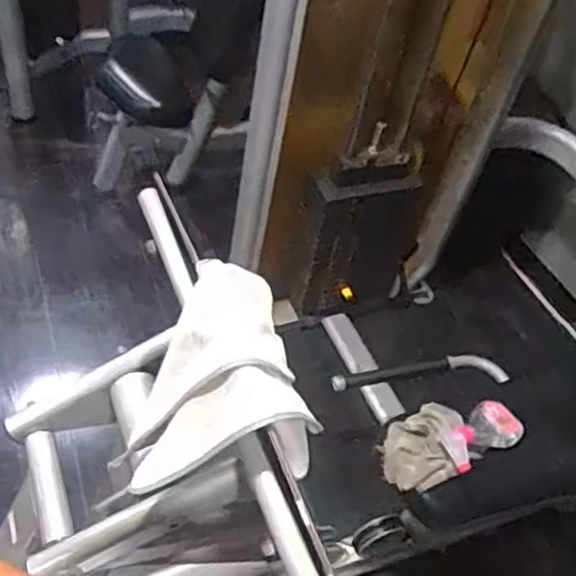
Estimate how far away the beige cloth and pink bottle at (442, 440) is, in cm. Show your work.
Opposite edges: (383, 476), (508, 407)
Actual size: about 26.1 cm
Size in the image = sqrt((508 - 383)^2 + (476 - 407)^2) = 143 px
Focal length: about 670 px
Distance from the camera = focal length * actual size / size in the image = 670 * 26.1 / 143 = 122.3 cm
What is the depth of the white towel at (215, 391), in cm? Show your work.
Opposite edges: (109, 465), (302, 397)
Actual size: about 21.1 cm
Size in the image = sqrt((302 - 109)^2 + (465 - 397)^2) = 205 px
Distance from the camera = focal length * actual size / size in the image = 670 * 21.1 / 205 = 69.0 cm
